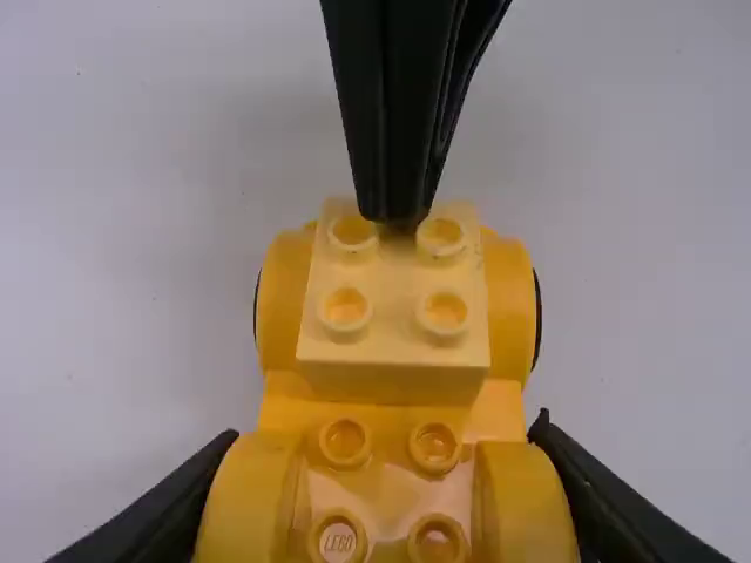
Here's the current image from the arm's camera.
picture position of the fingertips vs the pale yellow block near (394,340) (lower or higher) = Lower.
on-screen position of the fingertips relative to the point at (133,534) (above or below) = Above.
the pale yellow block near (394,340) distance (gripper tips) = 3 cm.
